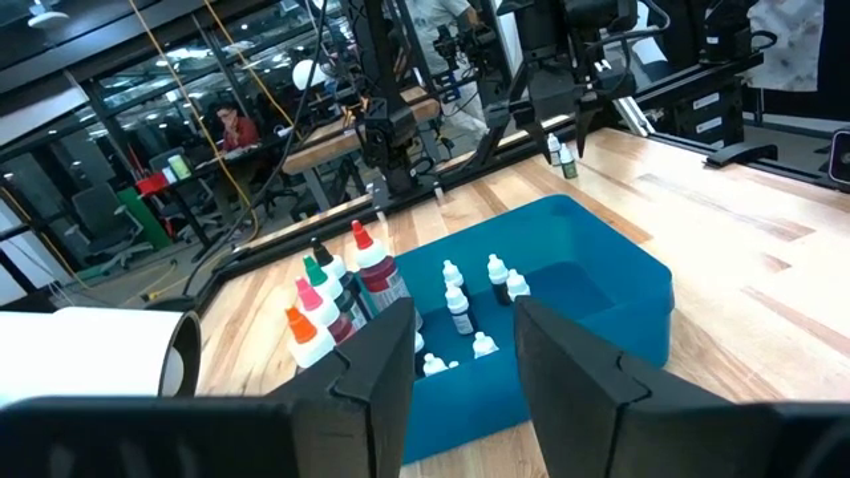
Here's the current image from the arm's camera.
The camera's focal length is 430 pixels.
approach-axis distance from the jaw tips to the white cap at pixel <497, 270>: 0.265m
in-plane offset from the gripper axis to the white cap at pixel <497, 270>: 0.052m right, 0.102m down
